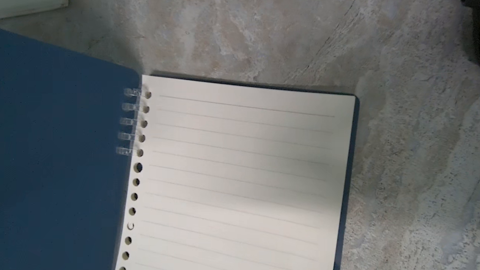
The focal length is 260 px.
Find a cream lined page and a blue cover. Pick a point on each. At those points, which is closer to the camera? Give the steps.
Cream lined page: pixel (239, 191), depth ≈ 17.4 cm
Blue cover: pixel (19, 172), depth ≈ 11.8 cm
Comparison: 11.8 < 17.4
Closer to the camera: blue cover
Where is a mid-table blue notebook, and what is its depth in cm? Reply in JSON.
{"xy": [49, 225], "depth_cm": 13.6}
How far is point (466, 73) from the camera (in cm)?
15.6
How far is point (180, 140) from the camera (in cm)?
18.3
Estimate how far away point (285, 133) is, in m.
0.17
